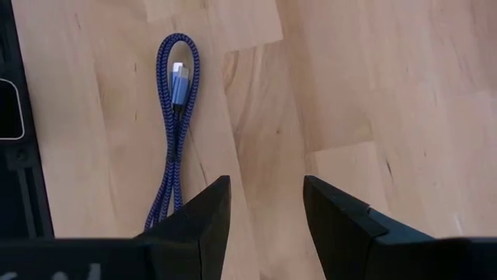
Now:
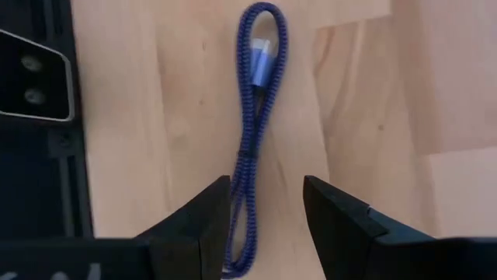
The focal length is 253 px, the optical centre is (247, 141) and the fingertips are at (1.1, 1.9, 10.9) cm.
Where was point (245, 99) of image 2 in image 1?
[165, 115]
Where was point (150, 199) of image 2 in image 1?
[98, 201]
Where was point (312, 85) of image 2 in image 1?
[224, 100]
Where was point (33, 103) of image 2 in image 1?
out of view
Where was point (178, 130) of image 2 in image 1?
[118, 141]
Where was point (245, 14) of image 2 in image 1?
[162, 45]
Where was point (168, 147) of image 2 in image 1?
[110, 155]
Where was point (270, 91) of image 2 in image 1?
[188, 107]
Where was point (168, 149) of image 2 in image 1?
[111, 157]
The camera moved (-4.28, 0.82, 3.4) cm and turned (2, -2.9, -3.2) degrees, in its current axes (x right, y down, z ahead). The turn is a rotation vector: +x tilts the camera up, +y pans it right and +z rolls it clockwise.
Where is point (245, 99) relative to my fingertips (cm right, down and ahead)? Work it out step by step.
In image 1: (165, 115)
Lens distortion: small
With the camera's turn undone = (165, 115) rotated by (-2, 2.9, 3.2) degrees = (180, 120)
Disparity in x = 180 - 245 = -65 px
Pixels from centre = 180 - 247 = -67 px
Depth = (focal length · move right - pixels from centre · move ahead) / disparity = (253 · (-4.28) - (-67) · 3.4) / (-65) = (-1082.84 - (-227.8)) / (-65) = -855.04 / (-65) = 13.2 cm
Right of the camera = (x - centre x) · depth / focal length = (245 - 247) · 13.2 / 253 = -0.1 cm
Down from the camera = (y - centre y) · depth / focal length = (99 - 141) · 13.2 / 253 = -2.2 cm
Offset = (right, down, depth) - fingertips = (-0.1, -2.2, 13.2) - (1.1, 1.9, 10.9) = (-1.2, -4.1, 2.3) cm
Is that point where the fingertips would close? no
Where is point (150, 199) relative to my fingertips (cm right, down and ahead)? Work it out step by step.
In image 1: (98, 201)
Lens distortion: small
With the camera's turn undone = (98, 201) rotated by (-2, 2.9, 3.2) degrees = (110, 201)
Disparity in x = 110 - 150 = -40 px
Pixels from centre = 110 - 247 = -137 px
Depth = (focal length · move right - pixels from centre · move ahead) / disparity = (253 · (-4.28) - (-137) · 3.4) / (-40) = (-1082.84 - (-465.8)) / (-40) = -617.04 / (-40) = 15.4 cm
Right of the camera = (x - centre x) · depth / focal length = (150 - 247) · 15.4 / 253 = -5.9 cm
Down from the camera = (y - centre y) · depth / focal length = (199 - 141) · 15.4 / 253 = 3.5 cm
Offset = (right, down, depth) - fingertips = (-5.9, 3.5, 15.4) - (1.1, 1.9, 10.9) = (-7.0, 1.6, 4.5) cm
Is that point where the fingertips would close? no
